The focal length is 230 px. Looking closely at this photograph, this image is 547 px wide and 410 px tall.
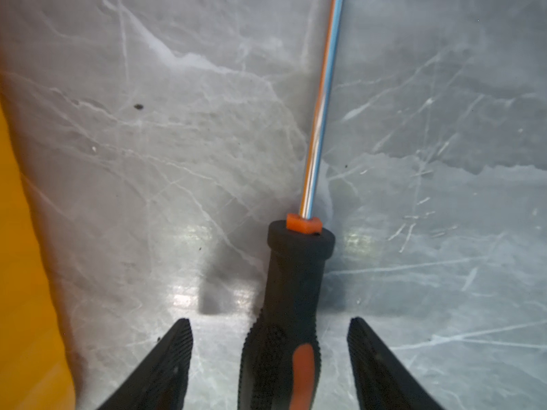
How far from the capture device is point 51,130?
0.299 ft

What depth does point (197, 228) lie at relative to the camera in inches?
3.91

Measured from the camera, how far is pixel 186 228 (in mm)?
99

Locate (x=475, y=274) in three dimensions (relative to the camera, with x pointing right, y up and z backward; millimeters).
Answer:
(89, -29, -101)

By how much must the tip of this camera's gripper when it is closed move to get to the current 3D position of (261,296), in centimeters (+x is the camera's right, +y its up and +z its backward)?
(-0.6, 0.9, -1.0)

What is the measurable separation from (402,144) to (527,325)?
0.328 feet

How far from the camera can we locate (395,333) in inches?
4.26

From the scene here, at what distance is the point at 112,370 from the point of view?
11.5cm

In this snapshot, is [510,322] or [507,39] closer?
[507,39]

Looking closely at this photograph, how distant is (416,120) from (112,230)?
132mm

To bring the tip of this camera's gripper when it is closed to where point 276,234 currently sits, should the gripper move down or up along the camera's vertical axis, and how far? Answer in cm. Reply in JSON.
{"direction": "up", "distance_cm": 3.8}

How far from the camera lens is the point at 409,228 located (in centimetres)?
9.7

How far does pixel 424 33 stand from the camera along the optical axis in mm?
82

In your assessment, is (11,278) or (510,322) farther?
(510,322)

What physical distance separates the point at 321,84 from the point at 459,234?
0.083m

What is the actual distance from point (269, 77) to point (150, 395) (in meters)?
0.103

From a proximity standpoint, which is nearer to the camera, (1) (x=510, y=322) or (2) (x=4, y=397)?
(2) (x=4, y=397)

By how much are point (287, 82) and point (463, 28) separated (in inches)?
2.59

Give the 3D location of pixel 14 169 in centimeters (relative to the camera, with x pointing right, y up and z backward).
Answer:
(-10.1, 1.3, -9.0)

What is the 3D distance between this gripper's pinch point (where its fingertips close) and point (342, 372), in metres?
0.047

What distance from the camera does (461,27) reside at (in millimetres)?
81

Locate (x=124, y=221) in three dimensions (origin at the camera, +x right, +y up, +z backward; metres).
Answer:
(-0.063, -0.007, -0.099)

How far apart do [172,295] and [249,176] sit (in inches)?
2.44

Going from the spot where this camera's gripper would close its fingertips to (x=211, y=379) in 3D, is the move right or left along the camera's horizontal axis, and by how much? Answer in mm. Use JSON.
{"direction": "left", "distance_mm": 30}

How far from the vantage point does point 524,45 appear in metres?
0.082
